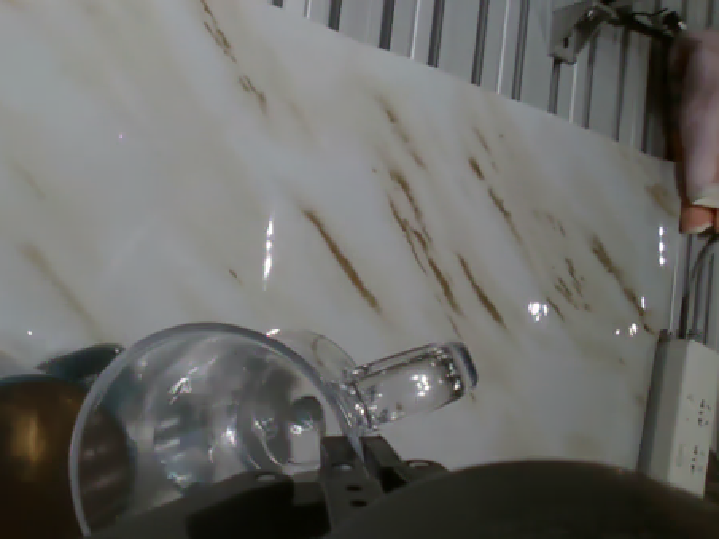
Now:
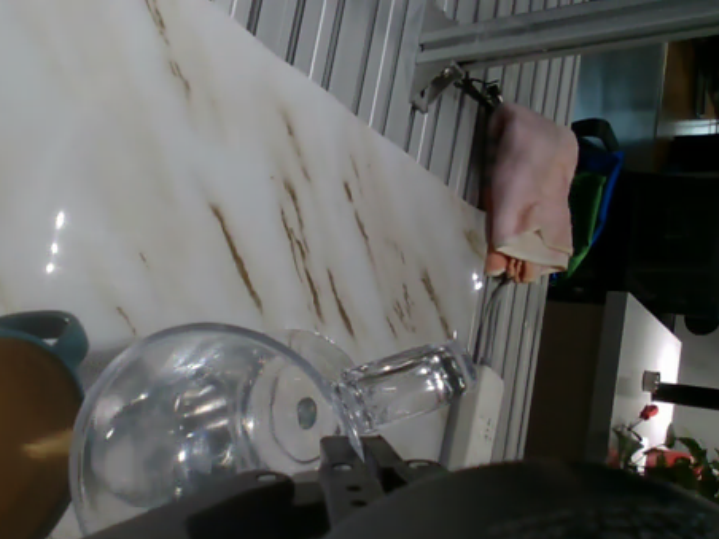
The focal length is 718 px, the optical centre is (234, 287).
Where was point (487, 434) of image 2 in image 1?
[702, 418]
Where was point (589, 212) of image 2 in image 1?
out of view
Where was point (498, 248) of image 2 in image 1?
[695, 201]
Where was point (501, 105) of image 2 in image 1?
[683, 34]
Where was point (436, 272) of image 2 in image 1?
[612, 239]
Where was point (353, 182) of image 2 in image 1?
[482, 157]
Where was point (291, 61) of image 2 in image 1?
[386, 45]
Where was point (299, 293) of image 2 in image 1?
[425, 285]
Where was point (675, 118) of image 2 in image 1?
out of view
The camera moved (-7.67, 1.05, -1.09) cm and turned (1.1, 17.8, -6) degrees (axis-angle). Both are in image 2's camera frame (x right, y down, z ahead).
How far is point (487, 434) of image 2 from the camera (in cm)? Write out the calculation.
Match in image 1: (702, 418)
Lens distortion: small
Corrected for the turn = (702, 418) rotated by (-1.1, -17.8, 6) degrees = (418, 446)
Shift in x = 418 - 487 = -69 px
Pixels from centre = 418 - 234 = 184 px
Depth = (focal length * move right - pixels from centre * move ahead) / shift = (718 * (-7.67) - 184 * (-1.09)) / (-69) = (-5507.06 - (-200.56)) / (-69) = -5306.5 / (-69) = 76.9 cm
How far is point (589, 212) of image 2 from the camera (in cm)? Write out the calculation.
Match in image 1: out of view, so can't triangulate
Depth by eye ~ 215.0 cm
